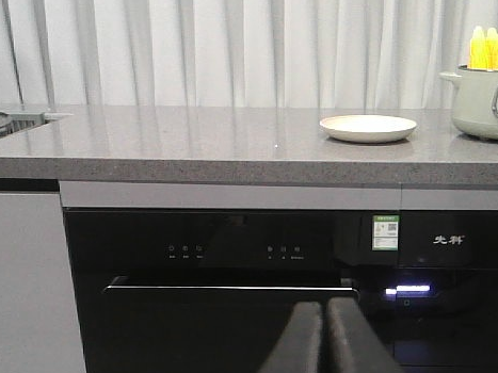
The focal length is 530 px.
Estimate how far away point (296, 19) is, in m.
1.40
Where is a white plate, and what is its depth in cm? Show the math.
Pixel: (364, 134)
Edge pixels: (323, 128), (415, 128)
Size in pixels = 415 − 323 = 92 px
True size ≈ 17.6 cm
Distance = focal length × true size ÷ size in pixels = 530 × 17.6 ÷ 92 = 101.4 cm
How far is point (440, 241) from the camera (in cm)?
92.4
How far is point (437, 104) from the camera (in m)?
1.46
